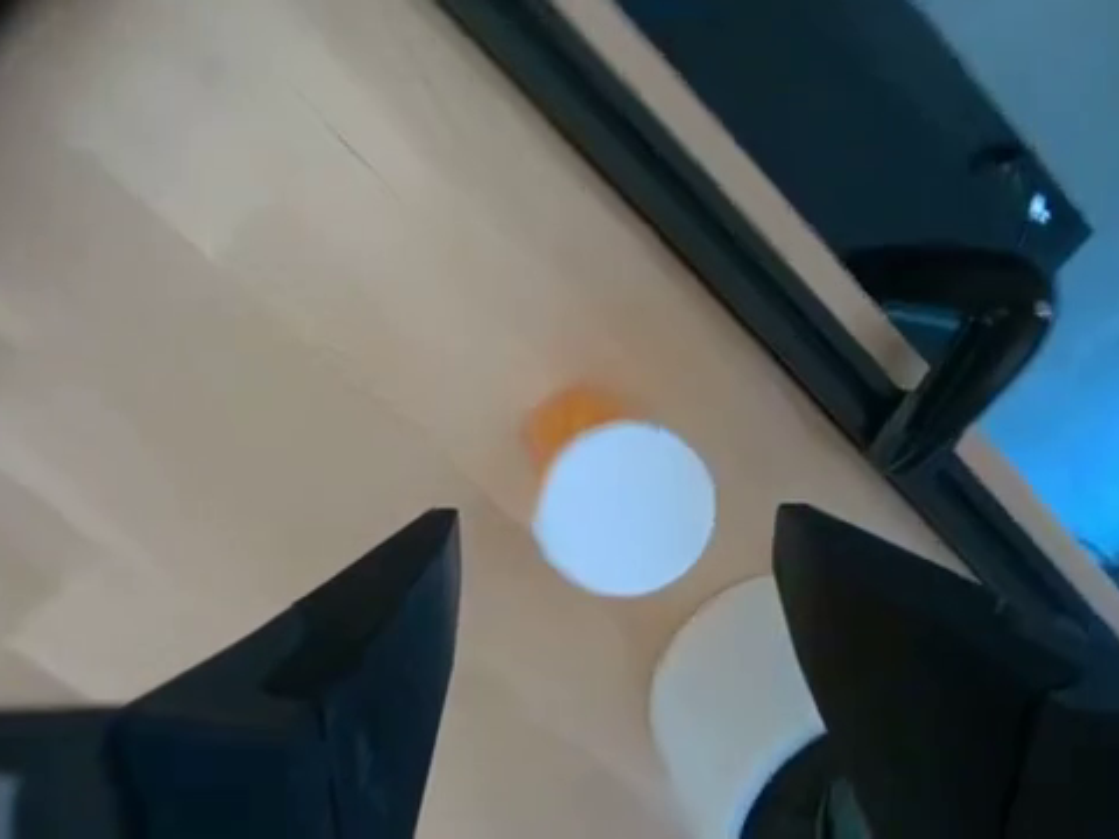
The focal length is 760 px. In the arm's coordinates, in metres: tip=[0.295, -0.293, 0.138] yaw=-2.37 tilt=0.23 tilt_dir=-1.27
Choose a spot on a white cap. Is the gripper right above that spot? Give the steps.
White cap: pixel (623, 523)
Where the gripper would land: (534, 401)
Gap right in the picture: about 0.017 m
Gap up in the picture: about -0.022 m
Picture right, in the arm's axes = (cos(yaw), sin(yaw)) = (cos(-2.37), sin(-2.37)) = (-0.717, -0.697)
Picture up, in the arm's axes = (-sin(yaw), cos(yaw)) = (0.697, -0.717)
Move = gap right * picture right + gap up * picture up = 0.017 * (-0.717, -0.697) + (-0.022) * (0.697, -0.717) = (-0.028, 0.004) m
New position = tip + move = (0.295, -0.293) + (-0.028, 0.004) = (0.267, -0.289) m
Distance to move = sqrt((-0.028)^2 + 0.004^2) = 0.028 m
Lined up (within 0.02 m)? 0.028 >= 0.02, so no
